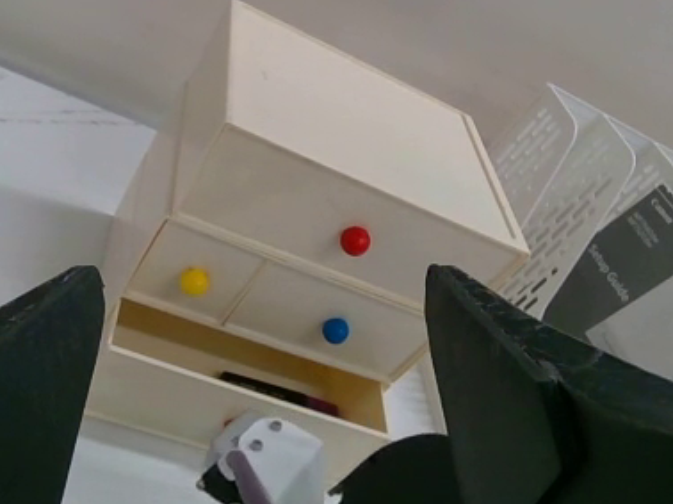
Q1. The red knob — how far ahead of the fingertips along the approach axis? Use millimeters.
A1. Around 178 mm.

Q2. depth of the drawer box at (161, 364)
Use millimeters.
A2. Around 453 mm.

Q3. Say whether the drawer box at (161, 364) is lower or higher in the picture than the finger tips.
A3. Lower.

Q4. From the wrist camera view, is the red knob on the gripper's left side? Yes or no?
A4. No.

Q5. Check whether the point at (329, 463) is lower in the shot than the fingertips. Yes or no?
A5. Yes.

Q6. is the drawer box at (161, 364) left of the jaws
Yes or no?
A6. Yes.

